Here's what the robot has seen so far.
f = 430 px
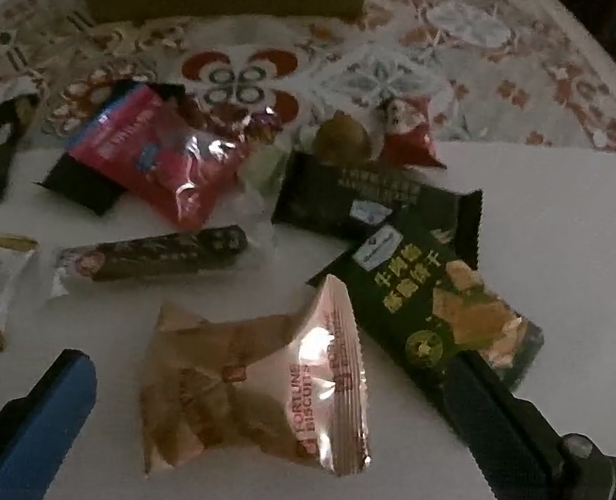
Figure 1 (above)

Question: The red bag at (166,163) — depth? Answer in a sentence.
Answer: The red bag at (166,163) sits about 18 cm away.

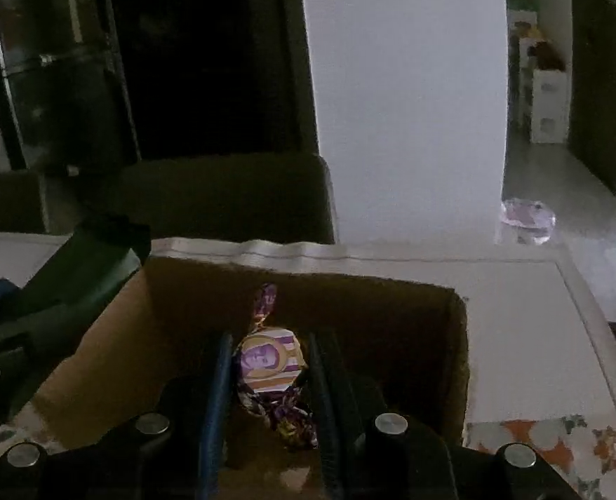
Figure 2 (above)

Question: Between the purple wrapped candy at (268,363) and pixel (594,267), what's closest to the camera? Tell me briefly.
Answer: The purple wrapped candy at (268,363), I think.

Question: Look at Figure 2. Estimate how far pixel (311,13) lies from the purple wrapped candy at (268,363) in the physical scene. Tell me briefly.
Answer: Somewhere around 122 cm.

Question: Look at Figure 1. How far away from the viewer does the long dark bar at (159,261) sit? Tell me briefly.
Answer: 16 cm from the camera.

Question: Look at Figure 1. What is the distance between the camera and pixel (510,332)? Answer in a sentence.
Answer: Its depth is about 15 cm.

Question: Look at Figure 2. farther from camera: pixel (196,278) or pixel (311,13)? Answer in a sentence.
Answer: I think pixel (311,13).

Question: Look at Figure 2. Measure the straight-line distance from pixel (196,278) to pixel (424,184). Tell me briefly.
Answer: Just about 115 cm.

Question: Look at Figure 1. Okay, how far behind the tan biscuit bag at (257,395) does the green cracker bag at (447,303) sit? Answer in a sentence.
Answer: That's about 4 cm.

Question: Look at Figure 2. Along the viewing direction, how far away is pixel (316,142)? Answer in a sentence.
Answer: The depth is 132 cm.

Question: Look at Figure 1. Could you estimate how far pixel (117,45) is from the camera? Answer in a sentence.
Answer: That's 28 cm.

